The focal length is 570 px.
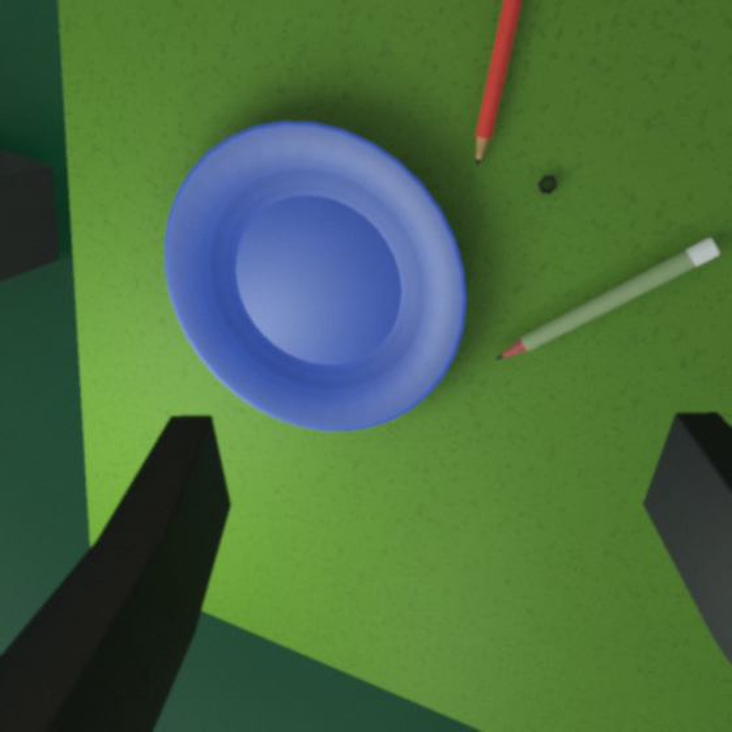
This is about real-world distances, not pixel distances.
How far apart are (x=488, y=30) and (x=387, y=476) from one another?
327 millimetres

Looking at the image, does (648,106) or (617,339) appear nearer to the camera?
(648,106)

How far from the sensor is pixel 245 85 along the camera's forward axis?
36.7 cm

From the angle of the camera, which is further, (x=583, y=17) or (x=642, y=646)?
(x=642, y=646)

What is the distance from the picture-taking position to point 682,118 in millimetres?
307

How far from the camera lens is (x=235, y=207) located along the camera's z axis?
39.8 cm

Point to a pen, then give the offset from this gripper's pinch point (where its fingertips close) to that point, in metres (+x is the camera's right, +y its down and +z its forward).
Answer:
[497, 75], offset (0.061, -0.179, 0.216)

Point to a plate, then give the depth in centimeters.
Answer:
(315, 276), 40.9 centimeters

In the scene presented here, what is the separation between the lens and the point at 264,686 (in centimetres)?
218.9

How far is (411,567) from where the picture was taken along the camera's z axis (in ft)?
1.693

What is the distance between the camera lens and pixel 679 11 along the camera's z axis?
0.945ft

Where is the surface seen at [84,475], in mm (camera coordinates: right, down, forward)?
(-963, 373, 1934)

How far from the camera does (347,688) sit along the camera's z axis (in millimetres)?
2039

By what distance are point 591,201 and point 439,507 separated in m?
0.267

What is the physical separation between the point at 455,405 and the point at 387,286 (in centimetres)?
10.5

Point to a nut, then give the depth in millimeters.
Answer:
(547, 178), 335 millimeters

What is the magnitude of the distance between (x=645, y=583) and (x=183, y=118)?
492 mm

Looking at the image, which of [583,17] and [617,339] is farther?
[617,339]

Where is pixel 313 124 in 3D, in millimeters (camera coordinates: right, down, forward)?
(-32, -146, 342)

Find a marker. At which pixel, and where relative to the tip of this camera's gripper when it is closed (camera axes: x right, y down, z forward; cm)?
(616, 297), offset (14.1, -5.9, 24.9)

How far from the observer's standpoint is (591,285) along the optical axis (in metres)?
0.360
